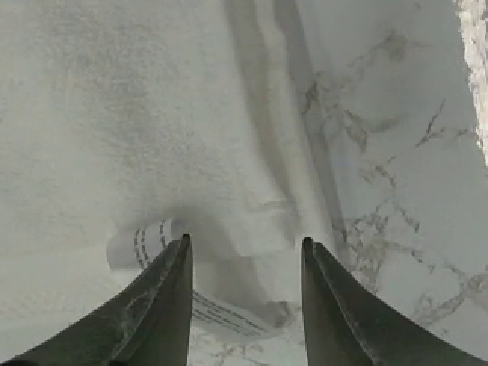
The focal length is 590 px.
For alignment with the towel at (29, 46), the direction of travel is left.
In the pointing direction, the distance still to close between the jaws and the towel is 0.082 meters.
